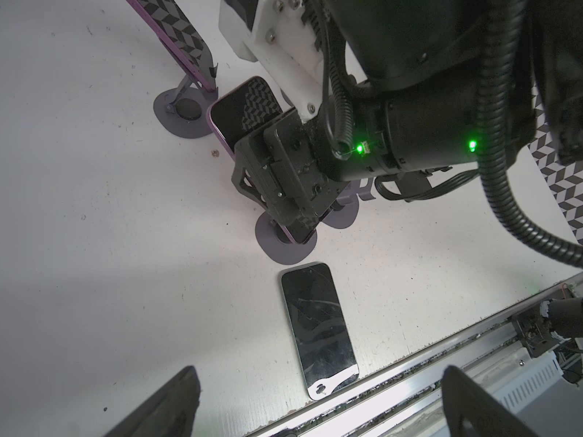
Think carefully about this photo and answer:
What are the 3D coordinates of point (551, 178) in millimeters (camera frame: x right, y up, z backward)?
(686, 102, -599)

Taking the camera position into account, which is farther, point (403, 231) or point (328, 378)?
point (403, 231)

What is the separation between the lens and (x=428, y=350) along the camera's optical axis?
33.3cm

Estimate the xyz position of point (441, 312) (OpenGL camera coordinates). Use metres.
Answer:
(0.236, -0.138, -0.361)

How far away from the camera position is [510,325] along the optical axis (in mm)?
386

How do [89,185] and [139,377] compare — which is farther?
[89,185]

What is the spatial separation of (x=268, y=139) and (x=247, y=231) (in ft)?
0.610

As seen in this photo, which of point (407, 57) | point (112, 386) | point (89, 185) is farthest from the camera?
point (89, 185)

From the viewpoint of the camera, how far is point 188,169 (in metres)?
0.345

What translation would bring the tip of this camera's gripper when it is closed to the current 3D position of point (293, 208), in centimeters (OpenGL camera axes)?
(-0.5, 6.2, -10.1)

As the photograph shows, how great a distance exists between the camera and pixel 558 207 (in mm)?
555

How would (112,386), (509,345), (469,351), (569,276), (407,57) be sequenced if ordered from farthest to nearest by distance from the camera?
(569,276)
(509,345)
(469,351)
(112,386)
(407,57)

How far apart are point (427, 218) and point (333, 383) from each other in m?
0.305

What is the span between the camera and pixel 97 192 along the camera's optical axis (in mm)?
307

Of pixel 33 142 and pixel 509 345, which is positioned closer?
pixel 33 142

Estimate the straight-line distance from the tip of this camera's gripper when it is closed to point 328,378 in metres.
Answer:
0.235

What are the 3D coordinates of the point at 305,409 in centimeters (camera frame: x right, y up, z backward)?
(1.6, -20.8, -27.1)

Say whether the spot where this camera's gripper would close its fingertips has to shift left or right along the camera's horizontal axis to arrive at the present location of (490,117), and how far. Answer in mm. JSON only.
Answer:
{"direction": "right", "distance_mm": 64}

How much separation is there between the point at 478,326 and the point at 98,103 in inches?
24.91

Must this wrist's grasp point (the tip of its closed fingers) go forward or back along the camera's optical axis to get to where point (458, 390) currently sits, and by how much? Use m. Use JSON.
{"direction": "back", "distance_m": 0.021}

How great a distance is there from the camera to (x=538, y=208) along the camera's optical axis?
20.93 inches

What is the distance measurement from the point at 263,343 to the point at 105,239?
0.687 feet

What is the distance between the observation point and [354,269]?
1.152ft

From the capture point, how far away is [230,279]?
305 mm

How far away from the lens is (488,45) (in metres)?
0.077

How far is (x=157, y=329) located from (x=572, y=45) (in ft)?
1.119

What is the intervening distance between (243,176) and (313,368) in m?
0.227
